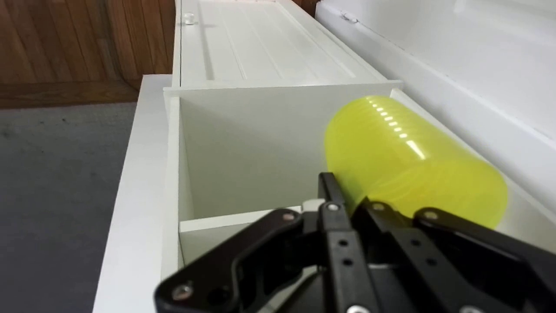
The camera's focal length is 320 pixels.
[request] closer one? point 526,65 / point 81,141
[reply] Pretty sure it's point 526,65.
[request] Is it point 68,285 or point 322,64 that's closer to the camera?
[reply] Pretty sure it's point 322,64.
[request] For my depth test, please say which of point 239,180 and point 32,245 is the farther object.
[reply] Point 32,245 is farther.
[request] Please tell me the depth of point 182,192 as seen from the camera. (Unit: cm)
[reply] Looks like 36.2 centimeters.
